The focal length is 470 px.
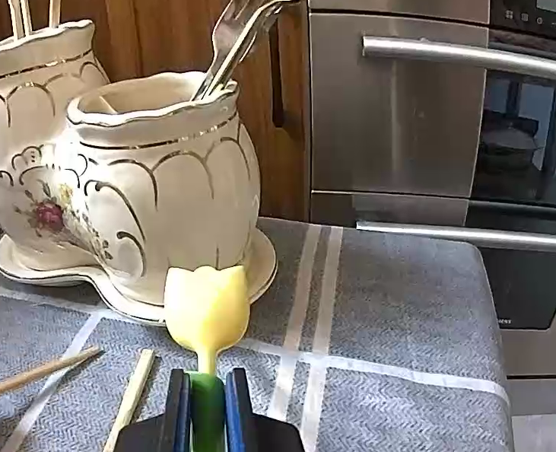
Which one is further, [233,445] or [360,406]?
[360,406]

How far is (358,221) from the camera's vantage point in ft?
1.793

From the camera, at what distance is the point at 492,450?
168 millimetres

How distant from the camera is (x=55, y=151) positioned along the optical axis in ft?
0.674

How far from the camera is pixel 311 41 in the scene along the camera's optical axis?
0.472 metres

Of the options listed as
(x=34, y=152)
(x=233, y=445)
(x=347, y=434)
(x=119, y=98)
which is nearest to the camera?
(x=233, y=445)

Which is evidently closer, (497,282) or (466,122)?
(466,122)

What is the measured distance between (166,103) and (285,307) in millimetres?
127

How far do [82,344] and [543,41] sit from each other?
0.538 metres

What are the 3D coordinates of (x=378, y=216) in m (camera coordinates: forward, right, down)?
(0.569, 0.124, -0.013)

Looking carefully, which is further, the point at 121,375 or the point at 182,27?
the point at 182,27

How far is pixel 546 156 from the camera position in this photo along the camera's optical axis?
51.0 centimetres

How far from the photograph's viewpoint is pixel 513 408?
73.5 centimetres

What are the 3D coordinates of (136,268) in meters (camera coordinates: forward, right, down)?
(0.205, -0.064, 0.019)

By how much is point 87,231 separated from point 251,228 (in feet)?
0.257

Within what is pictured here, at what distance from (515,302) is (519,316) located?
0.032 m

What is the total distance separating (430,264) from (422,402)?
0.112 m

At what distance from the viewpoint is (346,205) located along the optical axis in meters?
0.566

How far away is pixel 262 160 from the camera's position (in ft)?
1.787

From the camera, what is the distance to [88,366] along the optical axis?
0.700 ft

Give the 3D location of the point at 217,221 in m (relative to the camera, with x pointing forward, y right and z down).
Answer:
(0.203, -0.026, -0.002)

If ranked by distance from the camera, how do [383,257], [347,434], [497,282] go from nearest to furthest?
[347,434] < [383,257] < [497,282]

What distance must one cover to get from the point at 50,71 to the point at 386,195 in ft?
1.406
